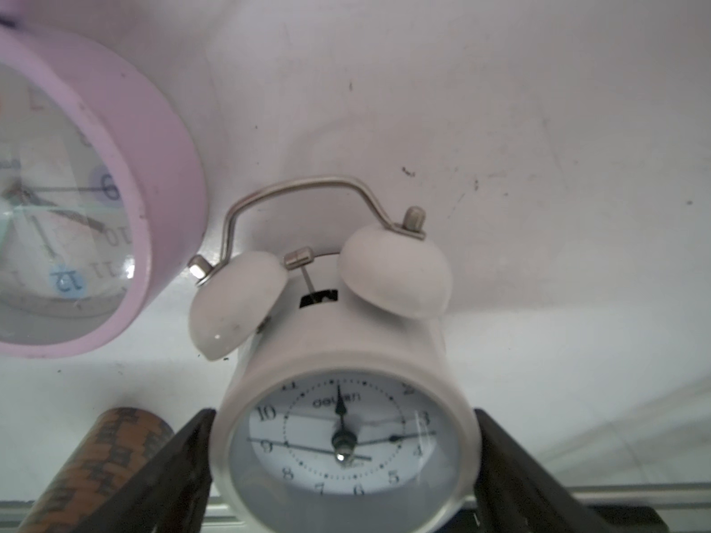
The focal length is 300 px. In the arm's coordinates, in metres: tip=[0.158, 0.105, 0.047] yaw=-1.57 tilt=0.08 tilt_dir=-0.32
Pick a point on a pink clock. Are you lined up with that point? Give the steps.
Pink clock: pixel (64, 189)
Going straight down, the gripper lands at: (342, 429)
Gap right in the picture ≈ -0.078 m
Gap up in the picture ≈ 0.068 m
Picture right, in the arm's axes = (cos(yaw), sin(yaw)) = (cos(-1.57), sin(-1.57)) = (0.001, -1.000)
Picture up, in the arm's axes = (-sin(yaw), cos(yaw)) = (1.000, 0.001)
Move = gap right × picture right + gap up × picture up = -0.078 × (0.001, -1.000) + 0.068 × (1.000, 0.001) = (0.068, 0.078) m
Target = tip + move = (0.158, 0.105) + (0.068, 0.078) = (0.226, 0.183) m
Length of the move = √(0.068² + 0.078²) = 0.103 m
Lined up (within 0.02 m)? 0.103 ≥ 0.02, so no
